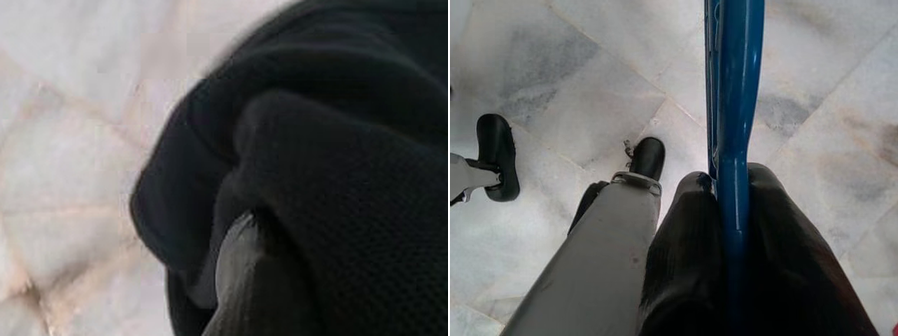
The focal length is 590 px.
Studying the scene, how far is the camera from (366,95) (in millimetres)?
98

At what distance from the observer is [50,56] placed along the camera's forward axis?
710mm

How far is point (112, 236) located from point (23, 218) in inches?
4.31

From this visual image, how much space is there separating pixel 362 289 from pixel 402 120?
42 millimetres

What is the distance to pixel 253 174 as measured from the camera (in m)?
0.081

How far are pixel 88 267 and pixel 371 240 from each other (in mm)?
658

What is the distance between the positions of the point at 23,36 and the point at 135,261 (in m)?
0.296

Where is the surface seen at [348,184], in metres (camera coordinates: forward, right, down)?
(0.069, 0.015, 0.002)

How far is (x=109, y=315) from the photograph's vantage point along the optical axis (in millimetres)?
681

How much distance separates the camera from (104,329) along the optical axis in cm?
68.1

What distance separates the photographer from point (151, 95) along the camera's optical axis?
685 millimetres

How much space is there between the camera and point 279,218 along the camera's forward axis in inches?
2.84

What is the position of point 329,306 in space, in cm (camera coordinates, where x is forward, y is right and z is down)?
(5.9, 1.1, 1.4)

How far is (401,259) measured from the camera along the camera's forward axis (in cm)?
6.0

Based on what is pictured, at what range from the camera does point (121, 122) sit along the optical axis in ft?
2.265

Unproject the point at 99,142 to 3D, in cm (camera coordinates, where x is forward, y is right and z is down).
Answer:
(69.4, -14.1, -2.8)

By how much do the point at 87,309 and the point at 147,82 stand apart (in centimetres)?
27.1
